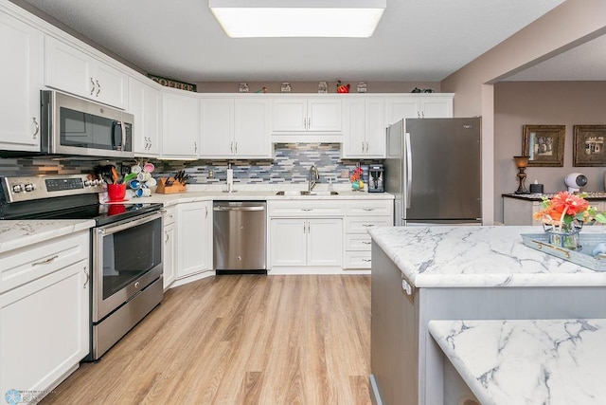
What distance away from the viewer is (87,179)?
2926 mm

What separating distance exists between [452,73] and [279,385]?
4040 mm

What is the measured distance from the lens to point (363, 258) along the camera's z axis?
12.8 ft

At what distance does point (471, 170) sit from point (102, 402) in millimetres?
3616

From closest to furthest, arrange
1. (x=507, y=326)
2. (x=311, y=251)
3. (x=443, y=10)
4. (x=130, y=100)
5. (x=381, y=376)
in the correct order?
(x=507, y=326) < (x=381, y=376) < (x=443, y=10) < (x=130, y=100) < (x=311, y=251)

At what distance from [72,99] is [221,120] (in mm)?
1986

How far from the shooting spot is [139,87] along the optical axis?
130 inches

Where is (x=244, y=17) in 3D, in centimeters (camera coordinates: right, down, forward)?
(-42, -132, 234)

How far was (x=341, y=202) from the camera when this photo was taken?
387 centimetres

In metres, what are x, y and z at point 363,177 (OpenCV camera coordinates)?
(0.82, -0.34, 4.49)

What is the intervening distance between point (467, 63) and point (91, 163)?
4.09 meters

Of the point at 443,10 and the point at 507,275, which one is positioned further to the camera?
the point at 443,10

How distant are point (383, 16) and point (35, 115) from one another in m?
2.56

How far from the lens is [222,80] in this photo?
4.33 m

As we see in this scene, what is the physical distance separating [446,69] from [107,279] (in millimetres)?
4100

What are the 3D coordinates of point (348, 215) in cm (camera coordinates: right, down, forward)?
(54, 16, 388)

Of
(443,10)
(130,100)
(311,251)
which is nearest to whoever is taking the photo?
(443,10)

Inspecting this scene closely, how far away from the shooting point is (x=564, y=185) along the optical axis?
15.2ft

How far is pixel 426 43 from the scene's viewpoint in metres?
3.16

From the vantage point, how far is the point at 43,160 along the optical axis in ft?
8.07

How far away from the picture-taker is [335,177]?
14.8 feet

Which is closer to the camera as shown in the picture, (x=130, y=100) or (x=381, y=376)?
(x=381, y=376)

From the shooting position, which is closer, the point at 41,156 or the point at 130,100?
the point at 41,156
